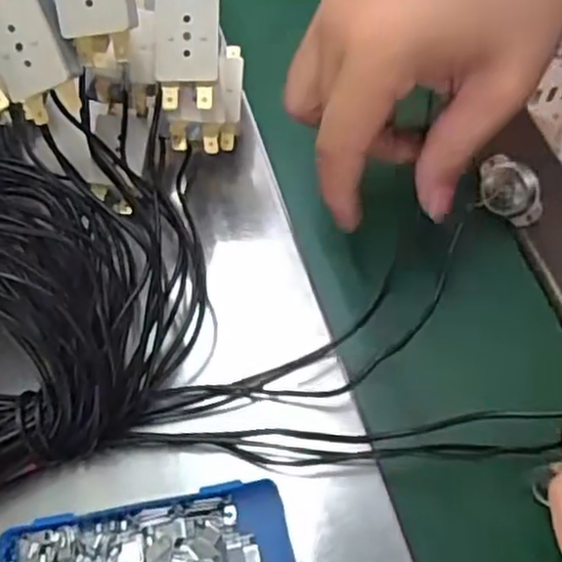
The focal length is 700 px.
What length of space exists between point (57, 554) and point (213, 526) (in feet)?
0.206

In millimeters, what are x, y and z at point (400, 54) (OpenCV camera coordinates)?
(42, -82, 248)

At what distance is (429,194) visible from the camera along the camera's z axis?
297mm

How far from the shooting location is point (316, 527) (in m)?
0.286

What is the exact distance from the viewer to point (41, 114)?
26.0 cm

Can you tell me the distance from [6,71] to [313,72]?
12.5cm

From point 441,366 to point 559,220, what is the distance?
0.298ft

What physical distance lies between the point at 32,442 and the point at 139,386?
0.161 ft

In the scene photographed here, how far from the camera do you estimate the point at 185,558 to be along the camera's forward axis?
0.280 m

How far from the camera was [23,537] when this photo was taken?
0.279 metres

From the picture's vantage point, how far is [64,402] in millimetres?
283

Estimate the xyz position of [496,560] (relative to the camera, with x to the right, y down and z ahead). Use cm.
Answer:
(8.2, 10.8, 30.1)

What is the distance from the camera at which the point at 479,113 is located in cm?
27.5

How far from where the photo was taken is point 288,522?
0.287 meters

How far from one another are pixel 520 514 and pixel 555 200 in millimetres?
143

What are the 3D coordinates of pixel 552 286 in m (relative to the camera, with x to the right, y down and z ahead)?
(0.122, 0.001, 0.339)

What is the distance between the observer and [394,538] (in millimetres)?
284
